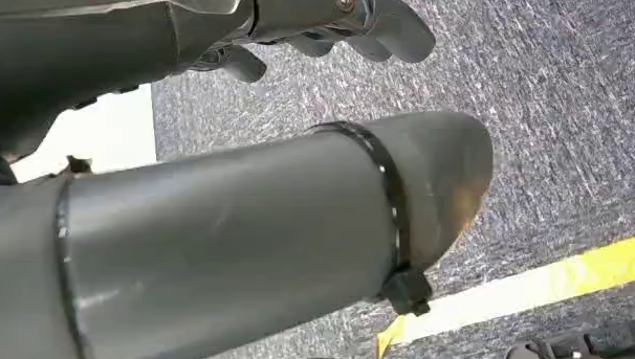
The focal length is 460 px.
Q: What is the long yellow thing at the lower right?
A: It looks like a strip of yellow tape stuck to the floor.
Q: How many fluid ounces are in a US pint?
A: 16 fluid ounces
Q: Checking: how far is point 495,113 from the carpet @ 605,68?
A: around 14.5 centimeters
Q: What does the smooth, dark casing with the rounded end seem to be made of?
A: It looks like it's made of smooth, dark grey plastic or a similar hard material.
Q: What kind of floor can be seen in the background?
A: The floor is covered in a speckled grey carpet.
